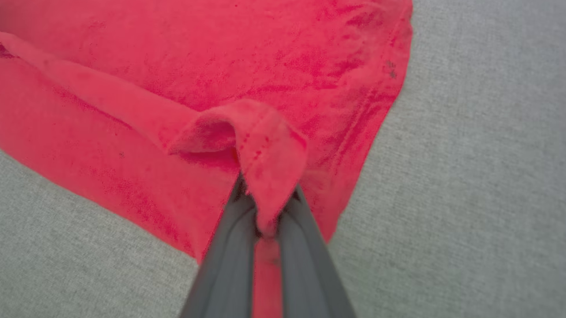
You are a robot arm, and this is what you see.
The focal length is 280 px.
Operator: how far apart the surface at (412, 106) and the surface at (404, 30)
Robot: My estimate is 5.8 cm.
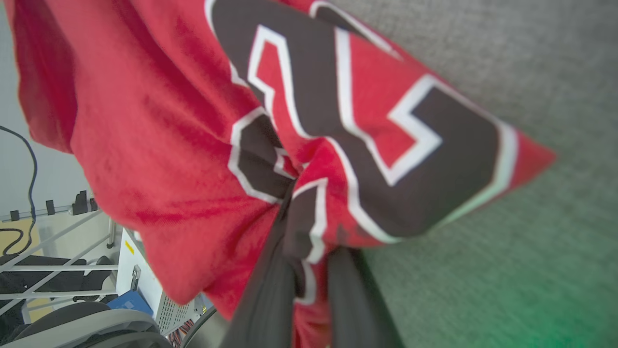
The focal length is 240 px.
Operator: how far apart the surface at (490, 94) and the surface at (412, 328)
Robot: My estimate is 6.5 cm.
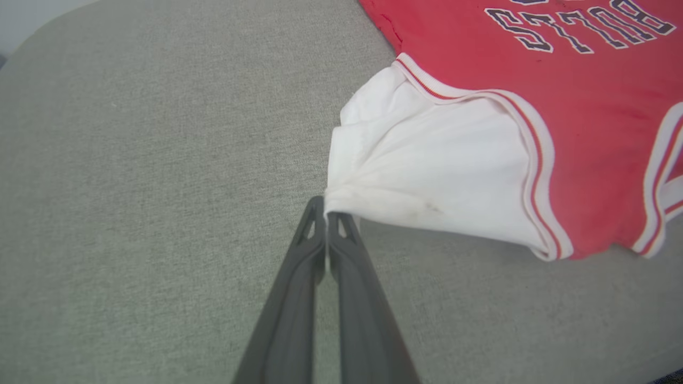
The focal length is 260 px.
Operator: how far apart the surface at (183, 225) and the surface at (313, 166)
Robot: My estimate is 8.5 cm.
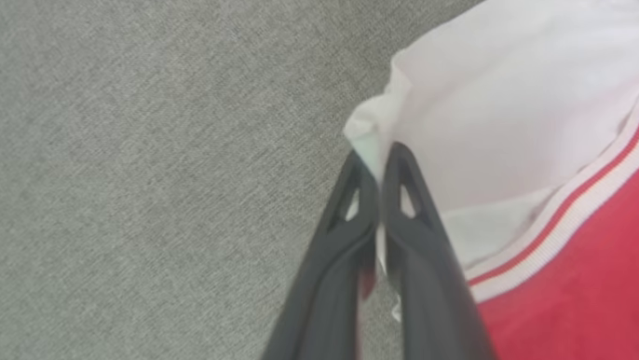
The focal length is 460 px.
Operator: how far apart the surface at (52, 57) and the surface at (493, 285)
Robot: My estimate is 21.5 cm.
